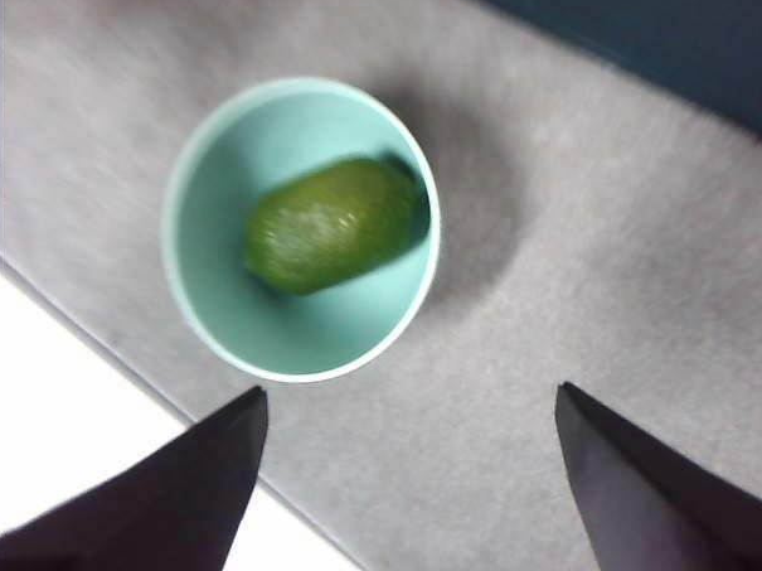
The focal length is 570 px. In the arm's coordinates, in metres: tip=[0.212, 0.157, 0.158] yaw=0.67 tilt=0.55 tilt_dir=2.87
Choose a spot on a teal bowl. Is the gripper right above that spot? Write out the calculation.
Teal bowl: pixel (286, 126)
Where the gripper would land: (514, 352)
Gap right in the picture ≈ -0.093 m
Gap up in the picture ≈ 0.098 m
Picture right, in the arm's axes = (cos(yaw), sin(yaw)) = (cos(0.67), sin(0.67)) = (0.784, 0.621)
Picture up, in the arm's axes = (-sin(yaw), cos(yaw)) = (-0.621, 0.784)
Move = gap right * picture right + gap up * picture up = -0.093 * (0.784, 0.621) + 0.098 * (-0.621, 0.784) = (-0.134, 0.019) m
Goal = tip + move = (0.212, 0.157) + (-0.134, 0.019) = (0.078, 0.176) m
Length of the move = sqrt((-0.134)^2 + 0.019^2) = 0.135 m
Lined up (within 0.02 m)? 0.135 >= 0.02, so no
